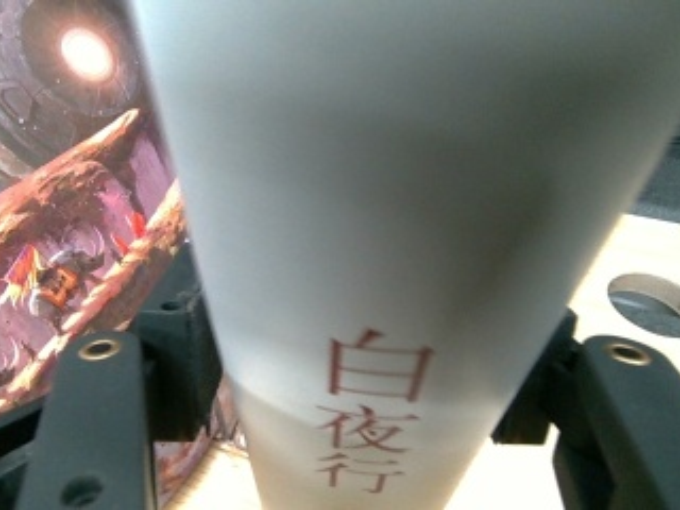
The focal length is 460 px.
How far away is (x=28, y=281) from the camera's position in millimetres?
151

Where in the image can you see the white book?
(398, 213)

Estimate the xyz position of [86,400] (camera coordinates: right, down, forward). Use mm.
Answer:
(-34, 19, 58)

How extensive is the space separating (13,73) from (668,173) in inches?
70.06

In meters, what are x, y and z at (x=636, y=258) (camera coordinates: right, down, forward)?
(0.190, 0.002, 0.316)

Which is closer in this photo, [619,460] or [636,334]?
[619,460]

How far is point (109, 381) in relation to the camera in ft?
0.204

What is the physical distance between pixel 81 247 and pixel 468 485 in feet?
0.624

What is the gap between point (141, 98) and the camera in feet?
0.636

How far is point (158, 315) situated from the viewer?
74 millimetres

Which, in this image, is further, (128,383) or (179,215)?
(179,215)

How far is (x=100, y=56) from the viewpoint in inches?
7.16

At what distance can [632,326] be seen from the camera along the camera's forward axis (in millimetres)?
275

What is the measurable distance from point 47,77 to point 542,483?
0.264m

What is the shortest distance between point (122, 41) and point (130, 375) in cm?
17.9

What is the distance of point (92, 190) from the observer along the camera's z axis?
0.172 meters

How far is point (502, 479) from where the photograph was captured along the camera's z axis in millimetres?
210

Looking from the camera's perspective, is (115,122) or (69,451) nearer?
(69,451)
